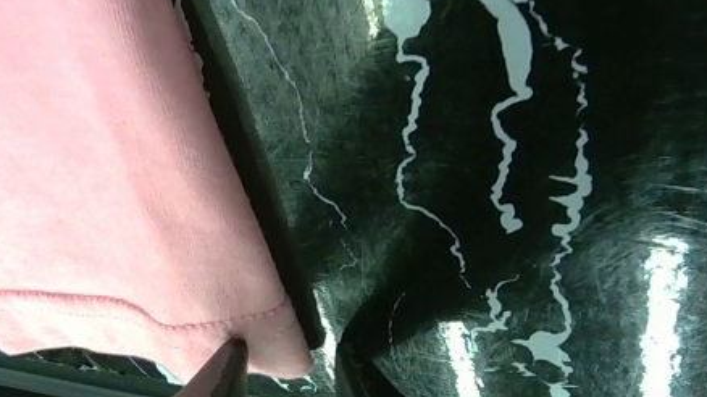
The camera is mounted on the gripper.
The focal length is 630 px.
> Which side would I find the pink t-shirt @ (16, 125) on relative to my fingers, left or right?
Left
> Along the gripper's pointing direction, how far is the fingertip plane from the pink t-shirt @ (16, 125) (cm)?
2.9 cm
